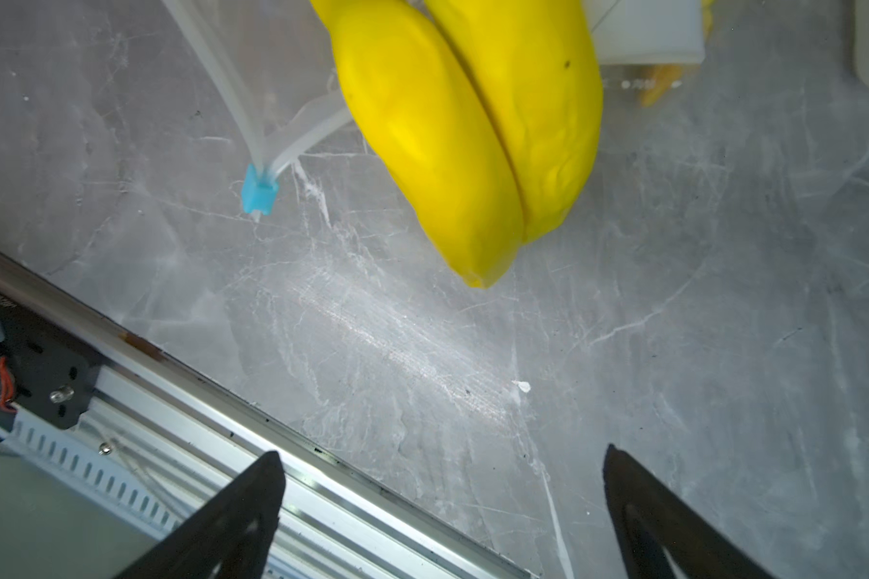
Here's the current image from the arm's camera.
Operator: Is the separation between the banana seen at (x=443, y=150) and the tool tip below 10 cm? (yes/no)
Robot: yes
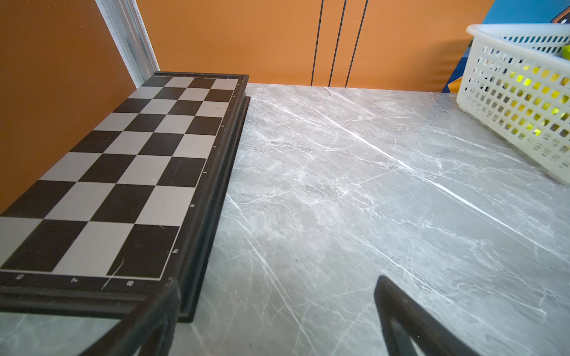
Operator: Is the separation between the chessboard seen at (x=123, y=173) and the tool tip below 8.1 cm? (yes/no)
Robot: no
